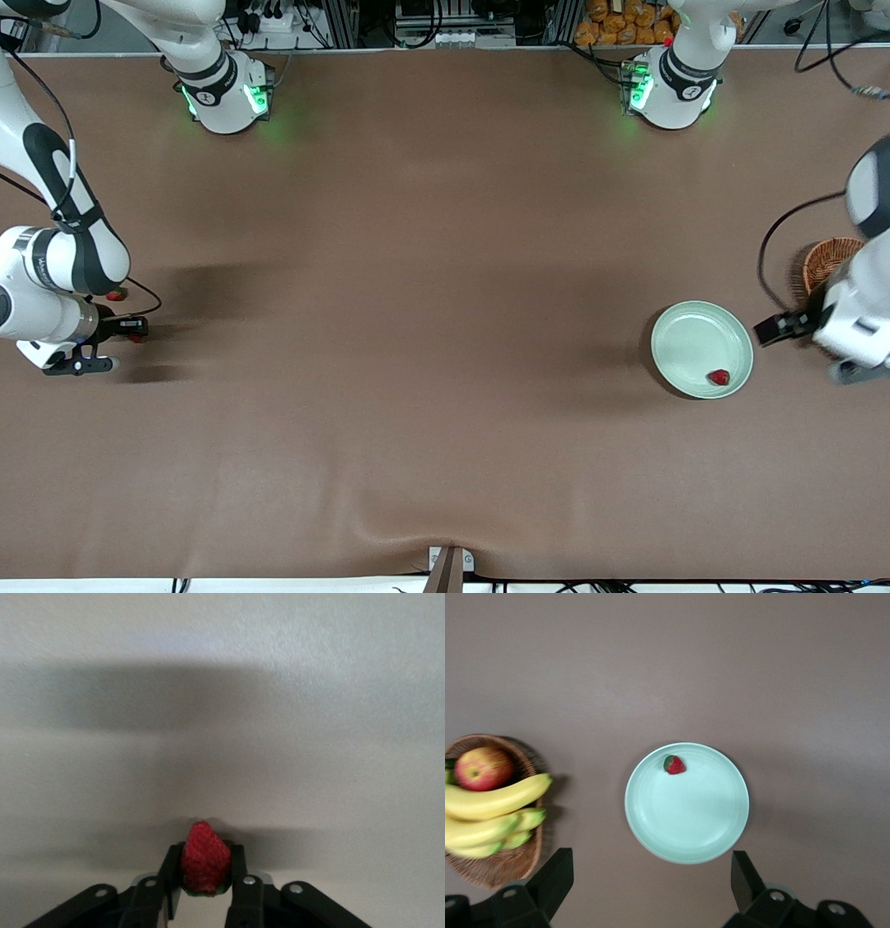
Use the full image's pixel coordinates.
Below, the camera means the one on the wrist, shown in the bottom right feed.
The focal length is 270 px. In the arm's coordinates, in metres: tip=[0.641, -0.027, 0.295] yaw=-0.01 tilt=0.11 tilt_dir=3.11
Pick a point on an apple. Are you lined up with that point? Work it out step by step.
Apple: pixel (481, 768)
Where the gripper would land: (682, 786)
Offset right in the image ≈ -0.308 m
Offset up in the image ≈ 0.038 m
Image right, in the arm's axes = (cos(yaw), sin(yaw)) = (cos(-0.01), sin(-0.01)) = (1.000, -0.010)
Image up, in the arm's axes = (-sin(yaw), cos(yaw)) = (0.010, 1.000)
Move = offset right × image right + offset up × image up = -0.308 × (1.000, -0.010) + 0.038 × (0.010, 1.000) = (-0.308, 0.041) m
New position = tip + move = (0.641, -0.027) + (-0.308, 0.041) = (0.333, 0.014) m
Length of the move = √((-0.308)² + 0.041²) = 0.311 m
Lined up (within 0.02 m)? 0.311 ≥ 0.02, so no
